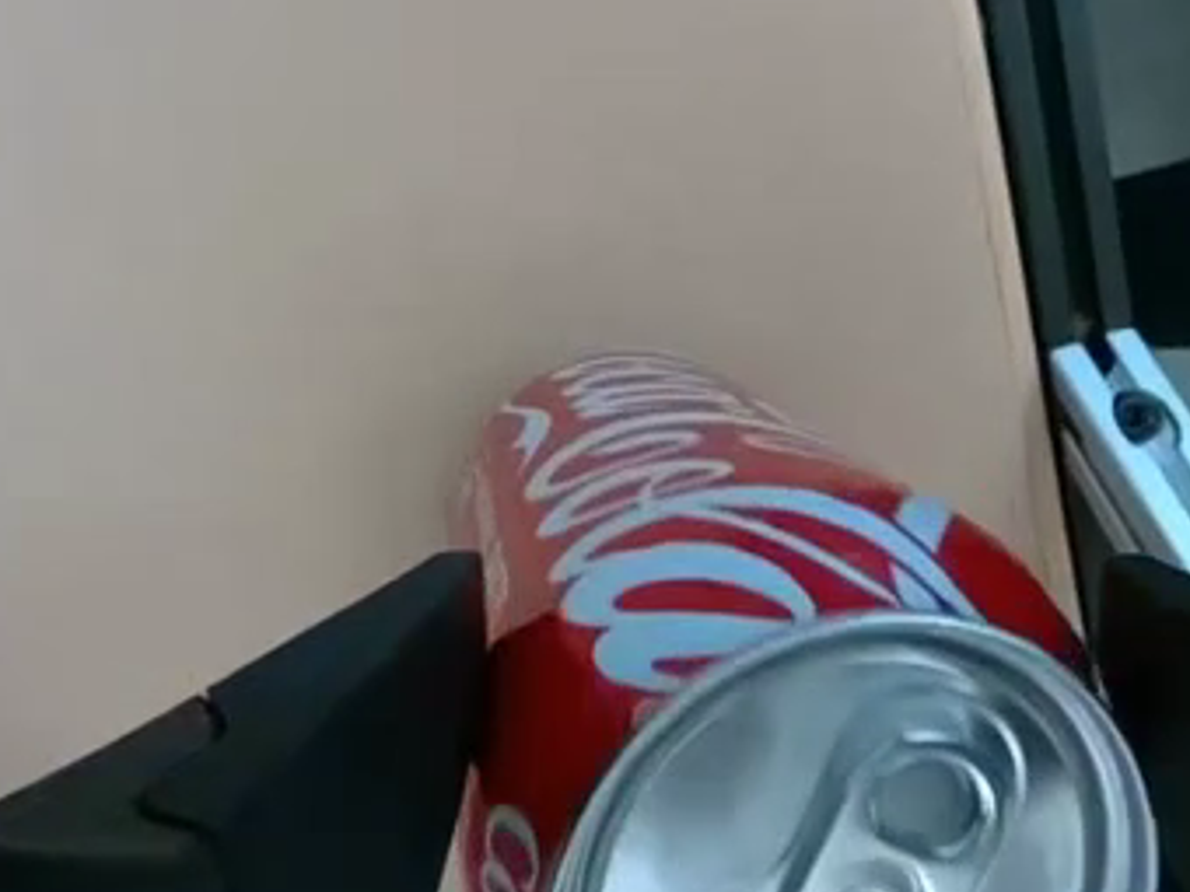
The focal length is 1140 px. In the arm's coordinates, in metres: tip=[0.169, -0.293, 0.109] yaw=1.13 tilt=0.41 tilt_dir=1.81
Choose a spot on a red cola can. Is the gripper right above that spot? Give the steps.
Red cola can: at (771, 697)
Going straight down, the gripper lands at: (794, 607)
Offset right in the picture ≈ -0.013 m
Offset up in the picture ≈ 0.003 m
Picture right, in the arm's axes = (cos(yaw), sin(yaw)) = (cos(1.13), sin(1.13)) = (0.427, 0.904)
Picture up, in the arm's axes = (-sin(yaw), cos(yaw)) = (-0.904, 0.427)
Move = offset right · picture right + offset up · picture up = -0.013 · (0.427, 0.904) + 0.003 · (-0.904, 0.427) = (-0.008, -0.010) m
New position = tip + move = (0.169, -0.293) + (-0.008, -0.010) = (0.161, -0.303) m
Length of the move = √((-0.008)² + (-0.010)²) = 0.013 m
Lined up (within 0.02 m)? 0.013 < 0.02, so yes
